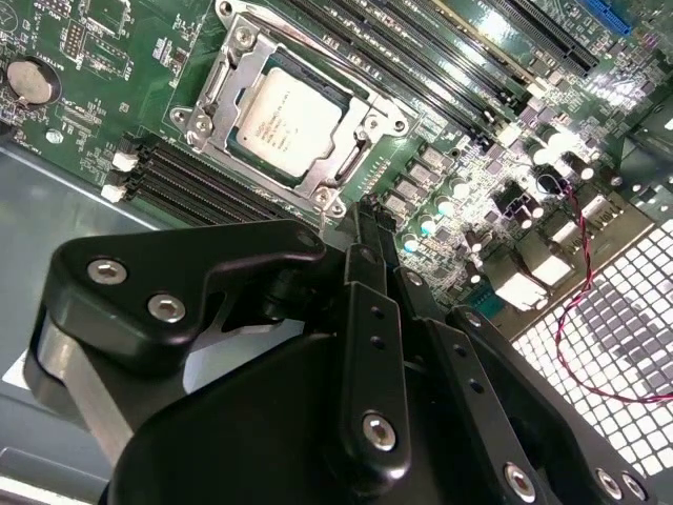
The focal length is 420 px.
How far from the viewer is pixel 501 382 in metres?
0.104

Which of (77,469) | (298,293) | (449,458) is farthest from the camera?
(77,469)

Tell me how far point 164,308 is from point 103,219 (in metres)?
0.177

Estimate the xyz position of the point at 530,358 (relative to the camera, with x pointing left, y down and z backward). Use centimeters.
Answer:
(-10.1, 5.6, -21.4)

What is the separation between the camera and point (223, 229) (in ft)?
0.327

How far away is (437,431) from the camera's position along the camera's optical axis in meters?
0.079

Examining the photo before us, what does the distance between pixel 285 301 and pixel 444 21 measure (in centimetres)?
14.3

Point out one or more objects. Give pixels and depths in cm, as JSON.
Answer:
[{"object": "thin silvery cpu cover", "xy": [221, 84], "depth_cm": 19.2}, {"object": "dull silver square cpu", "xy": [286, 113], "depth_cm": 19.6}]

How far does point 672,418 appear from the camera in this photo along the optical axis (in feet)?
0.492

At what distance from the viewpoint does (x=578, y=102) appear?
0.640ft

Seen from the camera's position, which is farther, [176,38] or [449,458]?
[176,38]

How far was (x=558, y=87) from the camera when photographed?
192 millimetres

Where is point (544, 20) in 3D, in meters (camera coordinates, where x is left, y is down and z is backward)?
(-0.086, -0.094, -0.168)

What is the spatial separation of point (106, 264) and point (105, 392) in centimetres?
2.2

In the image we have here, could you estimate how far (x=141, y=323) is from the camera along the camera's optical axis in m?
0.067

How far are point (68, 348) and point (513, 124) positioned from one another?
18.8 centimetres

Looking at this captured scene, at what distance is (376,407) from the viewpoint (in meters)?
0.069

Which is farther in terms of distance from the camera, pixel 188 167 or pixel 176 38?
pixel 188 167
